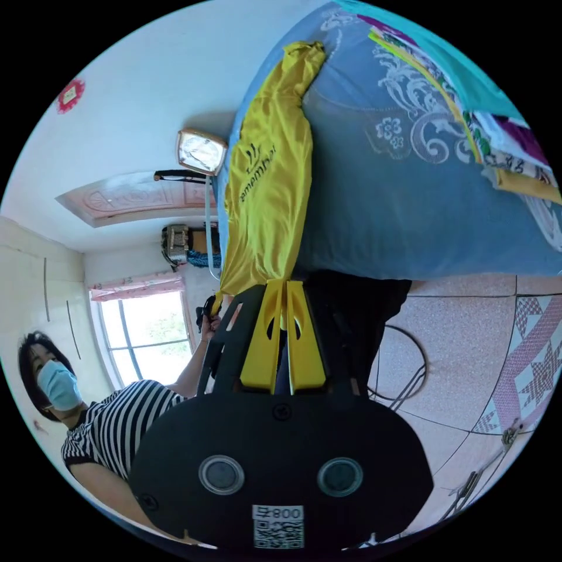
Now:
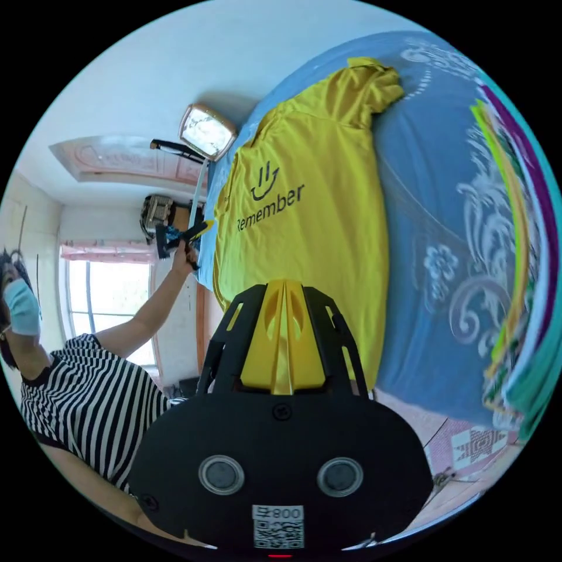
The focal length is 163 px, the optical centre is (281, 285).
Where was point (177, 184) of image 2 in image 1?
[187, 210]
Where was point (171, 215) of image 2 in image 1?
[190, 239]
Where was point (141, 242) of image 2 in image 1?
[168, 271]
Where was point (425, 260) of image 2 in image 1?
[378, 134]
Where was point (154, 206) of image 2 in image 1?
[172, 235]
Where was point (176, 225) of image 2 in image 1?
[196, 248]
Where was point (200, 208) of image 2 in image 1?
[215, 228]
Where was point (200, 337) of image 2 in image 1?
hidden
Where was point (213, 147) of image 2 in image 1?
[211, 163]
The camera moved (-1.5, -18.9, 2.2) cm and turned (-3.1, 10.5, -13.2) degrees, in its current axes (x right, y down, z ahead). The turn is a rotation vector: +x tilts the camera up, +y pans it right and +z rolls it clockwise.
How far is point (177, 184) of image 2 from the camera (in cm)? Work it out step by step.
In image 1: (187, 210)
Lens distortion: too large to triangulate
Estimated depth ≈ 185.6 cm
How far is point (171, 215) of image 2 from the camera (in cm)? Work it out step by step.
In image 1: (190, 239)
Lens distortion: too large to triangulate
Estimated depth ≈ 222.6 cm
